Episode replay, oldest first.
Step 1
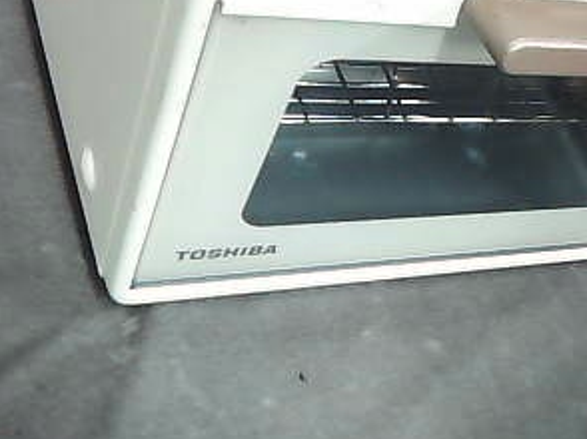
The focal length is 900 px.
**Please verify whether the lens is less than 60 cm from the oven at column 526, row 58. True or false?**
true

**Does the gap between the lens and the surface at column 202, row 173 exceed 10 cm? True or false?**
true

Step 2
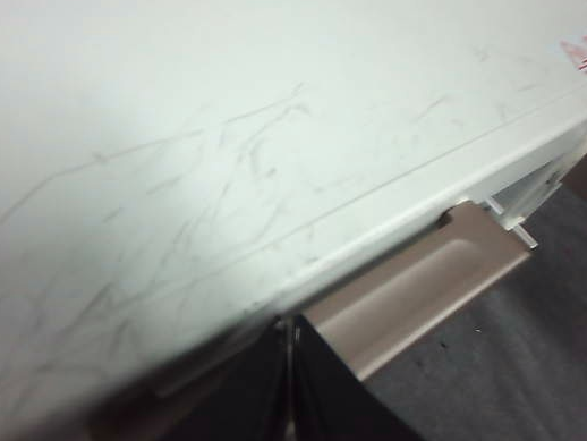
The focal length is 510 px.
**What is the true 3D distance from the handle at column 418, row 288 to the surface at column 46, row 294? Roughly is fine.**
about 10 cm

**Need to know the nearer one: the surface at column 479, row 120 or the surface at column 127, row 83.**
the surface at column 127, row 83

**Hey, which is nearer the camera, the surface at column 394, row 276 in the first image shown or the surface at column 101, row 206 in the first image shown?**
the surface at column 101, row 206 in the first image shown

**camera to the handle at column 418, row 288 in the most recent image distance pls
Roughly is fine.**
about 15 cm

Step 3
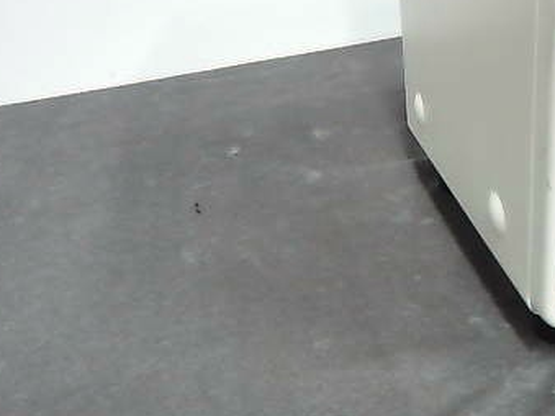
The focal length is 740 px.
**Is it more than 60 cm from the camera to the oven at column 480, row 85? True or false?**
false

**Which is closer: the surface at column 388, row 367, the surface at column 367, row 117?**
the surface at column 388, row 367

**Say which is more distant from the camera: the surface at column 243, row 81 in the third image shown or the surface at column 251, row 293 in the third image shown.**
the surface at column 243, row 81 in the third image shown

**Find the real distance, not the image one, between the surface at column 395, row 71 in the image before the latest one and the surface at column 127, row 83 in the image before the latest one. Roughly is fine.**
about 9 cm

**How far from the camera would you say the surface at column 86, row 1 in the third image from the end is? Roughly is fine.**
about 34 cm

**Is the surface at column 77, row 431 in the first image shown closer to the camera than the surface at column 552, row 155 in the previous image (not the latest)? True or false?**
false

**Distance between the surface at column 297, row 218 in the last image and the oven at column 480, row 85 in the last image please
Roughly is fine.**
about 17 cm

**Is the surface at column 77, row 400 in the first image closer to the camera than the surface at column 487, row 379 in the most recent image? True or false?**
false

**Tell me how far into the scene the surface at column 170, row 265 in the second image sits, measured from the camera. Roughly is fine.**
about 13 cm

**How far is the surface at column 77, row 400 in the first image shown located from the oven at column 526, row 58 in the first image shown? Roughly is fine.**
about 21 cm

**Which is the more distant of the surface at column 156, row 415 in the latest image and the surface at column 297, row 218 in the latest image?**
the surface at column 297, row 218 in the latest image

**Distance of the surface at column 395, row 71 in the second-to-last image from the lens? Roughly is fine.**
about 19 cm

